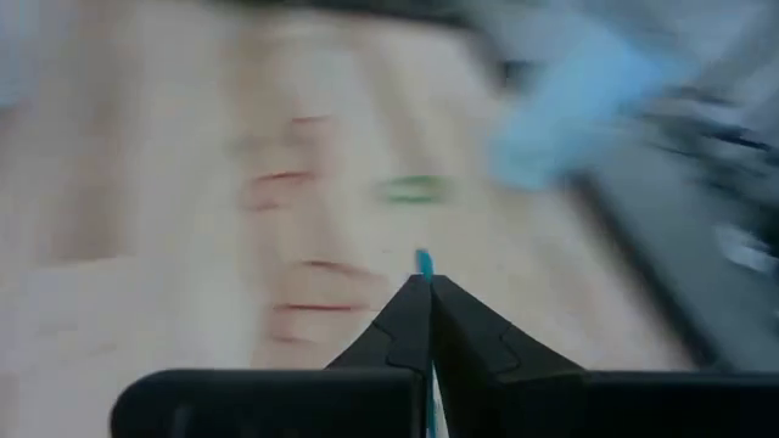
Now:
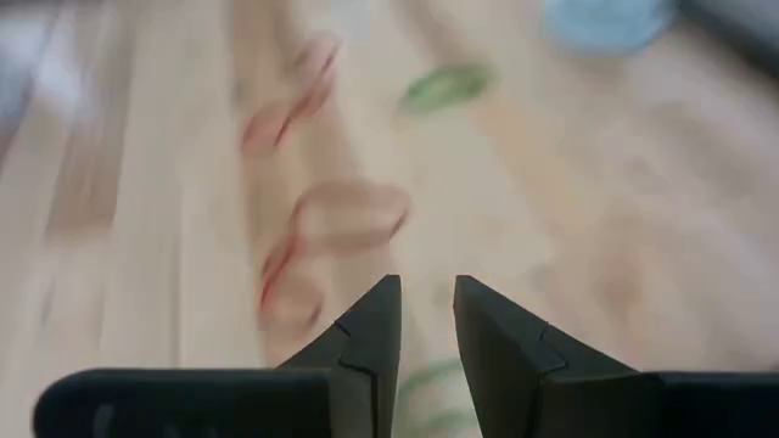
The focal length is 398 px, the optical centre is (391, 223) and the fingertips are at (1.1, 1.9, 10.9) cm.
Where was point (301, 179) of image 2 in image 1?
[295, 243]
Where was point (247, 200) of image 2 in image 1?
[249, 252]
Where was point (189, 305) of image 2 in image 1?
[201, 340]
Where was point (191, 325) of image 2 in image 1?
[204, 357]
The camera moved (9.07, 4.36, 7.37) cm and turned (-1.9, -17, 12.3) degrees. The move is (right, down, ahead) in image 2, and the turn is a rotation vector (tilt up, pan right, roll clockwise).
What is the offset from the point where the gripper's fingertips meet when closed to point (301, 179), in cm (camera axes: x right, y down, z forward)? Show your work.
Match in image 1: (295, 243)
Lens distortion: small
Without the rotation = (295, 243) rotated by (1.9, 17, -12.3) degrees = (419, 236)
Disparity in x = 419 − 301 = 118 px
Pixels from centre = 419 − 391 = 28 px
Depth = (focal length × move right − pixels from centre × move ahead) / disparity = (398 × 9.07 − 28 × 7.37) / 118 = (3609.86 − 206.36) / 118 = 3403.5 / 118 = 28.8 cm
Right of the camera = (x − centre x) × depth / focal length = (301 − 391) × 28.8 / 398 = -6.5 cm
Down from the camera = (y − centre y) × depth / focal length = (179 − 223) × 28.8 / 398 = -3.2 cm
Offset = (right, down, depth) − fingertips = (-6.5, -3.2, 28.8) − (1.1, 1.9, 10.9) = (-7.6, -5.1, 17.9) cm
Would the fingertips close on that exact spot? no
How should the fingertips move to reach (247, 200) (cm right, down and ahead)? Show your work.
Match in image 1: (249, 252)
Lens distortion: small
Without the rotation = (249, 252) rotated by (1.9, 17, -12.3) degrees = (379, 253)
Disparity in x = 379 − 247 = 132 px
Pixels from centre = 379 − 391 = -12 px
Depth = (focal length × move right − pixels from centre × move ahead) / disparity = (398 × 9.07 − (-12) × 7.37) / 132 = (3609.86 − (-88.44)) / 132 = 3698.3 / 132 = 28.0 cm
Right of the camera = (x − centre x) × depth / focal length = (247 − 391) × 28.0 / 398 = -10.1 cm
Down from the camera = (y − centre y) × depth / focal length = (200 − 223) × 28.0 / 398 = -1.6 cm
Offset = (right, down, depth) − fingertips = (-10.1, -1.6, 28.0) − (1.1, 1.9, 10.9) = (-11.2, -3.5, 17.1) cm
Would the fingertips close on that exact spot? no
